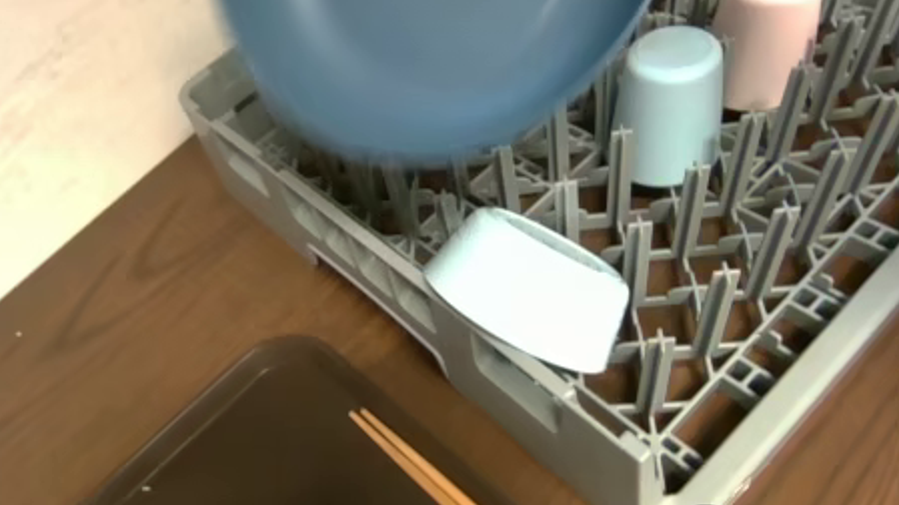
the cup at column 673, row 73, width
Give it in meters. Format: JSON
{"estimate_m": 0.063}

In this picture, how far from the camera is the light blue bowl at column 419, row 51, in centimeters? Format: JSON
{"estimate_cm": 31.3}

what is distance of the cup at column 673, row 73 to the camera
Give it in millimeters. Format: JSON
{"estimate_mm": 393}

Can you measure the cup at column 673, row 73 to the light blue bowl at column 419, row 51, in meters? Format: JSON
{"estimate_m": 0.178}

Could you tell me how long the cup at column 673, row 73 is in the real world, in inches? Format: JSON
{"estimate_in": 3.9}

